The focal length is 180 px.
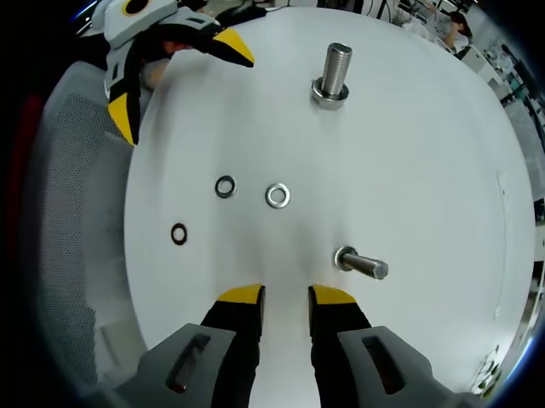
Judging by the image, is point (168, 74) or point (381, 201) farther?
point (168, 74)

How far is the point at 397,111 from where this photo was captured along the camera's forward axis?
14.9cm

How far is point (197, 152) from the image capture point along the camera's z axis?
15.0 cm

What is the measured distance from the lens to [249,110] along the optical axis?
0.508 feet

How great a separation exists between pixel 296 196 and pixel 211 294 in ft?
0.349

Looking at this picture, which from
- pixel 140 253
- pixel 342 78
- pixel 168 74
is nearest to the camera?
pixel 342 78

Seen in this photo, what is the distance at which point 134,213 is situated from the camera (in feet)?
0.476

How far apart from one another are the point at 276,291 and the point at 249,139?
12.8cm

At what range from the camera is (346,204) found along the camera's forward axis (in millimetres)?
136

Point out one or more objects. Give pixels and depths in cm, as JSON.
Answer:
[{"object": "small bolt", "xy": [362, 263], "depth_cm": 8.6}, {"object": "large bolt", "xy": [334, 71], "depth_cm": 10.9}]

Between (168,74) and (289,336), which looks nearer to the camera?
(289,336)

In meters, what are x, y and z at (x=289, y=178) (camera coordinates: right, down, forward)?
(0.008, -0.024, 0.141)

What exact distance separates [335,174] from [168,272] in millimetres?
170

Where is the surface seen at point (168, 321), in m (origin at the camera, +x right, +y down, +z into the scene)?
(-0.109, 0.112, 0.125)

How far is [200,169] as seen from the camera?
147 millimetres

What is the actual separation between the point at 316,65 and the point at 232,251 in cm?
22.2

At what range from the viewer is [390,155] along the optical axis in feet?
0.463

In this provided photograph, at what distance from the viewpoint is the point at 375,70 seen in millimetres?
161
